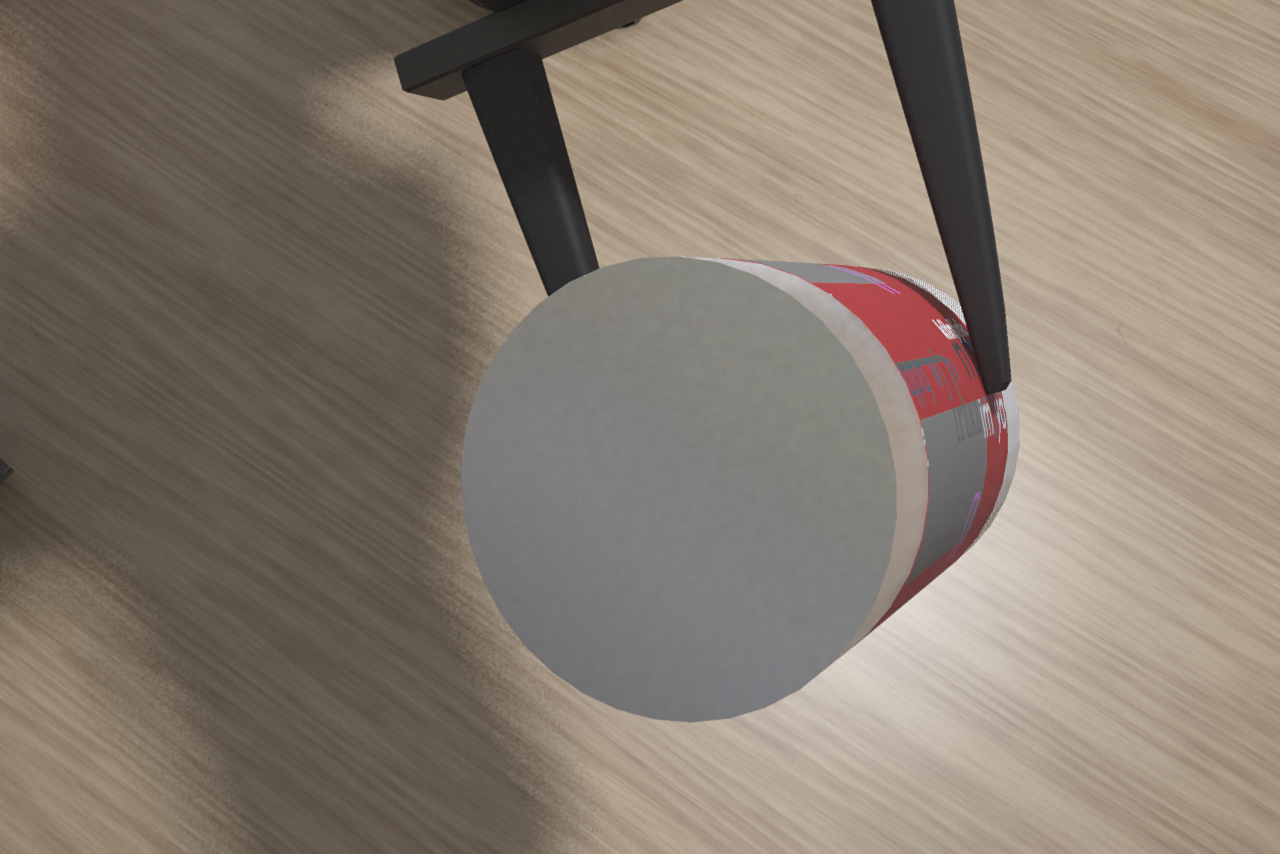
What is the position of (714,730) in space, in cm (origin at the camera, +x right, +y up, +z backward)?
(2.1, -8.7, -43.4)

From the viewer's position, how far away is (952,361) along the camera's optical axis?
7.67 inches

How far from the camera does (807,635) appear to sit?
6.27 inches

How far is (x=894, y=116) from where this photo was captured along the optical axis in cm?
51.3

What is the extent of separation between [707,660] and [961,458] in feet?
0.144

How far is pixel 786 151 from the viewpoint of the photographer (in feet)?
1.669

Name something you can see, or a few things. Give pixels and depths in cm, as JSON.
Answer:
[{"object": "bottle", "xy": [726, 473], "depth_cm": 16.1}]

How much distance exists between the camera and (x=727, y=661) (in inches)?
6.42

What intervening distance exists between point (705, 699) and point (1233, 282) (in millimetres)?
379

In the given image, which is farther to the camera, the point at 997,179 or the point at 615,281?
the point at 997,179

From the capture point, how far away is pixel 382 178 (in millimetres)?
507

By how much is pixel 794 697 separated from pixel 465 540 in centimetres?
10.8

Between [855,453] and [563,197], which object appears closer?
[855,453]

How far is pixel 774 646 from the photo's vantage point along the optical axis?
16.1cm

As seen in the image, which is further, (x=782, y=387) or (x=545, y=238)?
(x=545, y=238)

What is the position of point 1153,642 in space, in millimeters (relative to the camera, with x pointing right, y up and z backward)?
(149, -63, -441)

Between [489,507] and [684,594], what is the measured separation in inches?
0.99

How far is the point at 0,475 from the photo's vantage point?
0.463 metres
